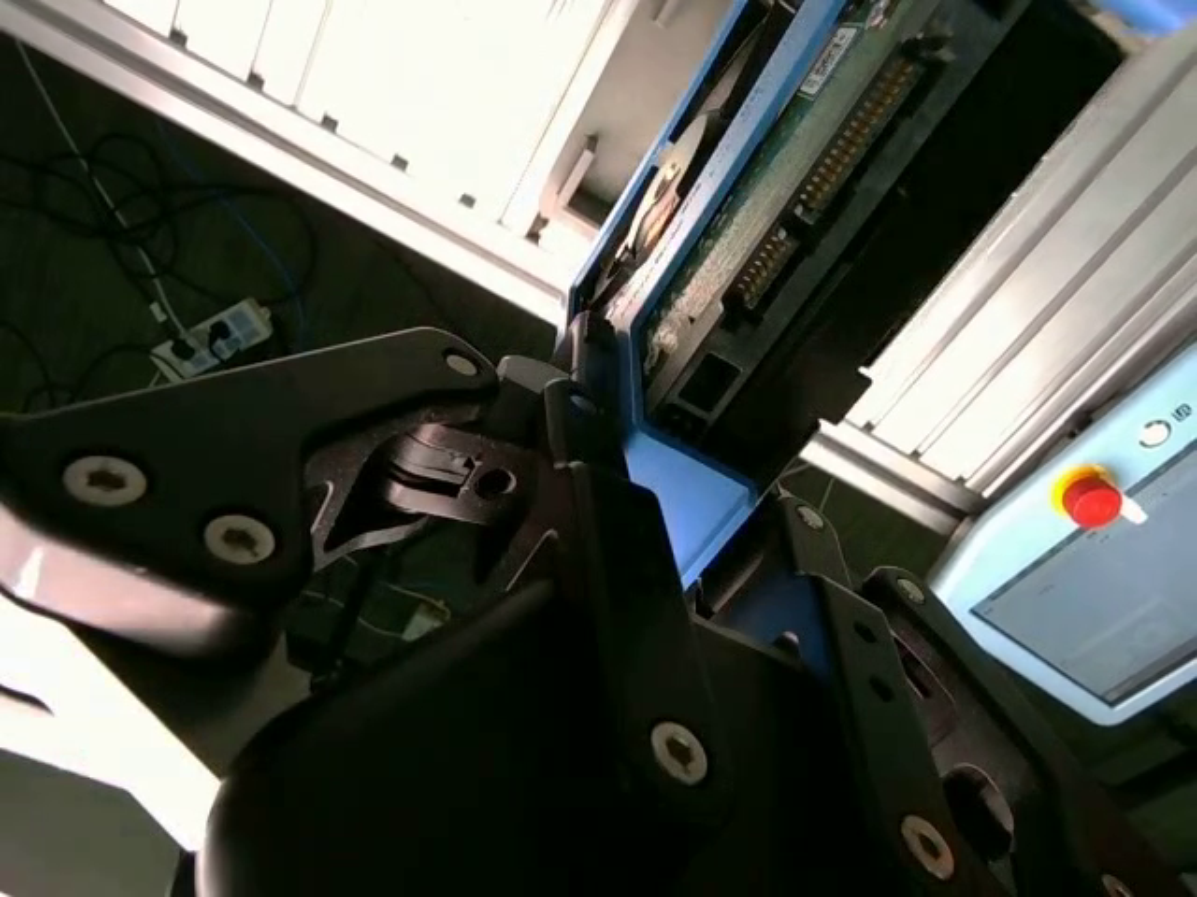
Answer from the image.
**Question:** Width across the red push button located at x=1091, y=499, please. (Unit: cm) A rough figure will do.
**Answer:** 3 cm

**Question:** What's the depth to the red push button located at x=1091, y=499 (cm)? A rough figure will do.
**Answer:** 43 cm

